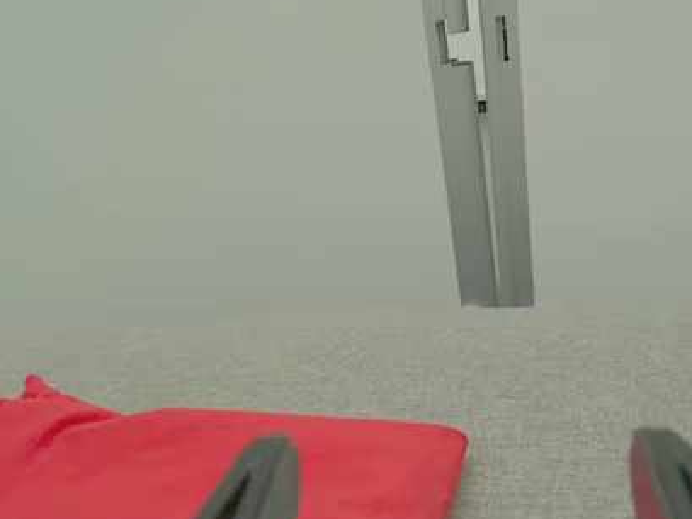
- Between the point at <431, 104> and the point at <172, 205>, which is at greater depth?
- The more distant is the point at <172, 205>.
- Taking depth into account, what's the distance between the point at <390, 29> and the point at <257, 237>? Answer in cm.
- Looks like 24.8 cm.
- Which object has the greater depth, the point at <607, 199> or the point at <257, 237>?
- The point at <257, 237> is the more distant one.
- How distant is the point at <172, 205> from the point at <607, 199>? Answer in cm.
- Roughly 44.0 cm in a straight line.
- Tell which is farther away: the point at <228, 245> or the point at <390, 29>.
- Probably the point at <228, 245>.
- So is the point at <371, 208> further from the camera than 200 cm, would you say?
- Nope
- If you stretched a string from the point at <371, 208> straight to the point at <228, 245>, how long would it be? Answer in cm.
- About 16.4 cm apart.
